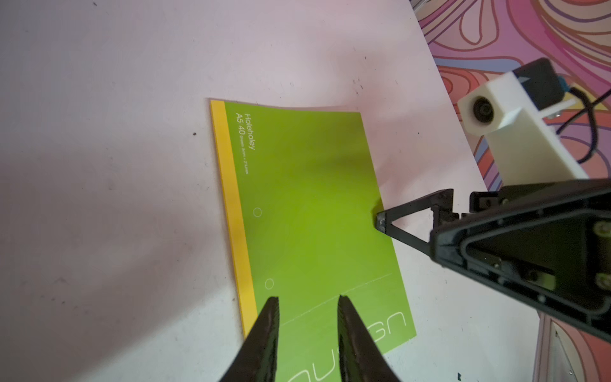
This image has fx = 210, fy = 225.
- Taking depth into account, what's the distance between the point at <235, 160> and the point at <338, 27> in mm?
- 237 millimetres
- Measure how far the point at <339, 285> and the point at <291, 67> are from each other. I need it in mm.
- 199 millimetres
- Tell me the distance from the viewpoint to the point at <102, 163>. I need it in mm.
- 116 millimetres
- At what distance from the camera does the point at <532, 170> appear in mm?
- 143 millimetres
